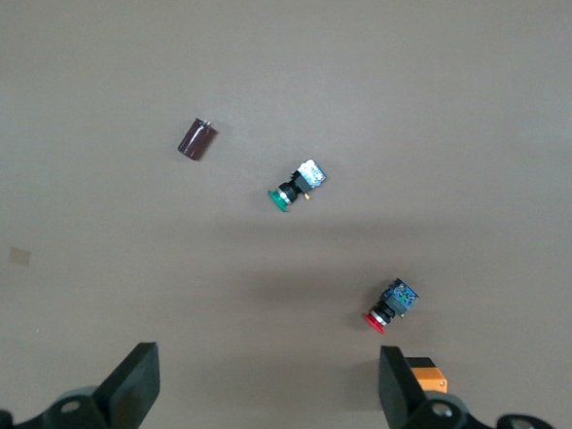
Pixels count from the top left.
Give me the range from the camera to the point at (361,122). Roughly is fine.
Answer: about 0.53 m
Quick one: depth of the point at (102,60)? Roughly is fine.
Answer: about 0.53 m
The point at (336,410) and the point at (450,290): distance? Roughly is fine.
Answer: about 0.26 m
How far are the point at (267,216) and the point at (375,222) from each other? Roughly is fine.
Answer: about 0.16 m
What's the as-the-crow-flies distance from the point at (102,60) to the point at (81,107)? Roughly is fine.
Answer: about 0.07 m
